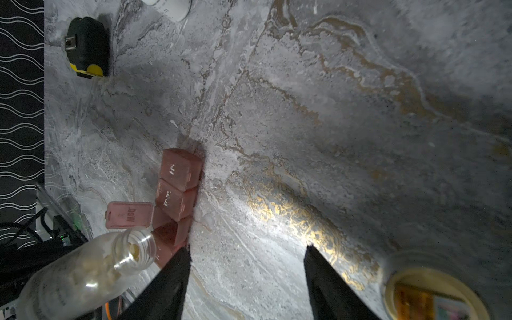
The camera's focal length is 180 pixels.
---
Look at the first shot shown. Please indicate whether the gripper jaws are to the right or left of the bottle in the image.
right
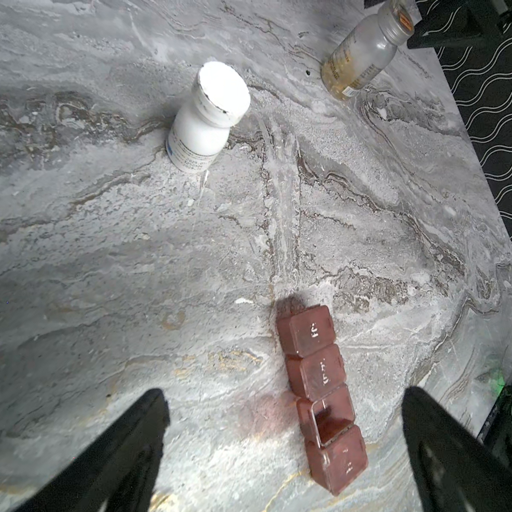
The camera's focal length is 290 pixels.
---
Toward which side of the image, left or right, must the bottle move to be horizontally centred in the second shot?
left
